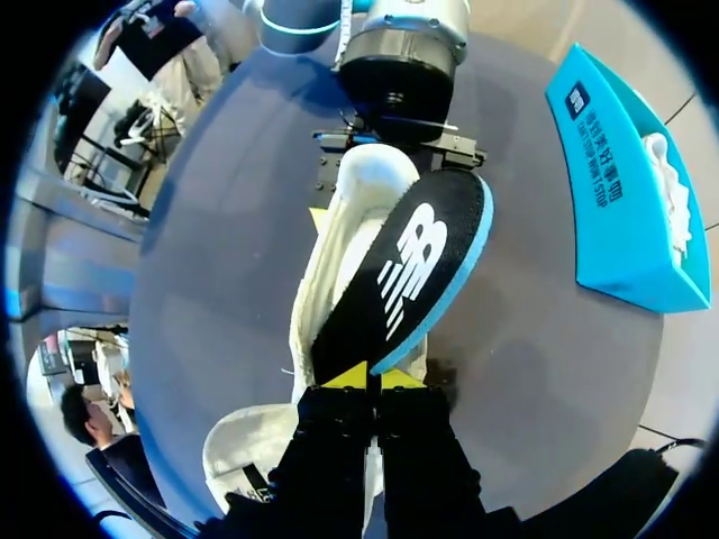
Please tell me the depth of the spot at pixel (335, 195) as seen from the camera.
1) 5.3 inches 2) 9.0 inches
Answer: 1
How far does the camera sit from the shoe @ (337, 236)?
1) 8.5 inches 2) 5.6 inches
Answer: 2
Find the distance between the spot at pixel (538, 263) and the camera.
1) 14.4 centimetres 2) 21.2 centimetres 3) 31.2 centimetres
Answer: 2
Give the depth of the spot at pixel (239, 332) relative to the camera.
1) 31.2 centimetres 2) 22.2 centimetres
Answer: 2
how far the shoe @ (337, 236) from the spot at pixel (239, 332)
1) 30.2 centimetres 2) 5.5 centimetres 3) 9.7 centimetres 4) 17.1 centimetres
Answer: 4
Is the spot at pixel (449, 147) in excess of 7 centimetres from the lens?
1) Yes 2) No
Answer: 1
